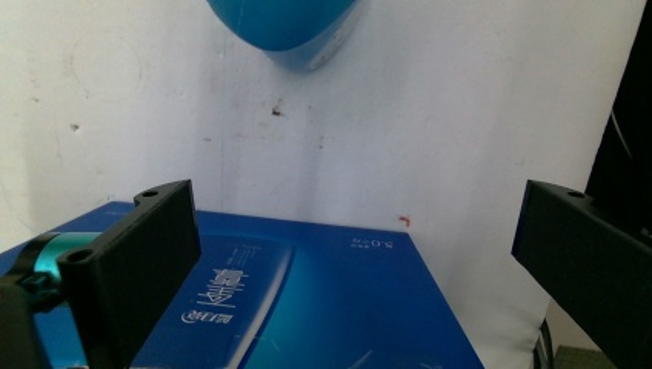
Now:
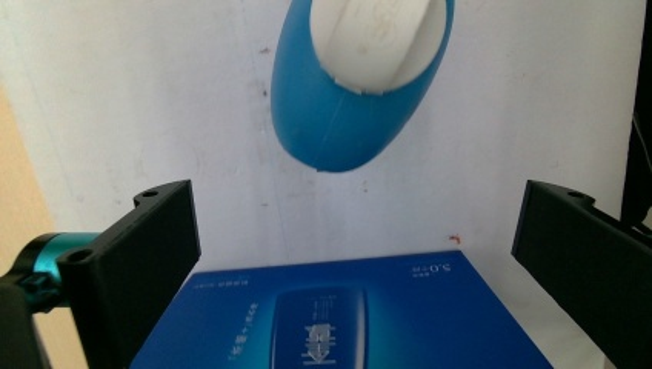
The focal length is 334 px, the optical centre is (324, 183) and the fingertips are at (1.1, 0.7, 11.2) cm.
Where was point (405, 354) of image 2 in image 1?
[317, 313]
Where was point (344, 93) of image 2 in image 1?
out of view
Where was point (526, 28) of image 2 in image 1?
[522, 7]
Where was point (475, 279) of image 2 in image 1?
[417, 262]
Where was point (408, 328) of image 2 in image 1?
[329, 290]
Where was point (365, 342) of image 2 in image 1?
[276, 294]
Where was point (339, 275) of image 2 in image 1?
[271, 231]
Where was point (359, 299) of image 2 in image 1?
[285, 255]
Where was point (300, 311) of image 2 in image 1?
[215, 254]
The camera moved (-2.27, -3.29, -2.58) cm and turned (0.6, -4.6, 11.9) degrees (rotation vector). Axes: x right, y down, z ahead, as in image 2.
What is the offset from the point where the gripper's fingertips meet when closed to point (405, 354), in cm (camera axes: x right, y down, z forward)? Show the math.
Match in image 1: (317, 313)
Lens distortion: small
Corrected for the turn = (317, 313) rotated by (-0.6, 4.6, -11.9) degrees = (371, 314)
Disparity in y = 314 - 354 = -40 px
Pixels from centre = 314 - 183 = 131 px
Depth = (focal length * move down - pixels from centre * move ahead) / disparity = (334 * (-3.29) - 131 * (-2.58)) / (-40) = (-1098.86 - (-337.98)) / (-40) = -760.88 / (-40) = 19.0 cm
Right of the camera = (x - centre x) * depth / focal length = (405 - 324) * 19.0 / 334 = 4.6 cm
Down from the camera = (y - centre y) * depth / focal length = (354 - 183) * 19.0 / 334 = 9.7 cm
Offset = (right, down, depth) - fingertips = (4.6, 9.7, 19.0) - (1.1, 0.7, 11.2) = (3.5, 9.0, 7.8) cm
Would the fingertips close on that exact spot? no
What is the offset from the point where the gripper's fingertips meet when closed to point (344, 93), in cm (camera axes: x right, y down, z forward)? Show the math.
Match in image 1: out of view, so can't triangulate
Estimated depth: about 12.4 cm
Right of the camera = (x - centre x) * depth / focal length = (344 - 324) * 12.4 / 334 = 0.7 cm
Down from the camera = (y - centre y) * depth / focal length = (93 - 183) * 12.4 / 334 = -3.3 cm
Offset = (right, down, depth) - fingertips = (0.7, -3.3, 12.4) - (1.1, 0.7, 11.2) = (-0.4, -4.0, 1.2) cm
Would the fingertips close on that exact spot? no
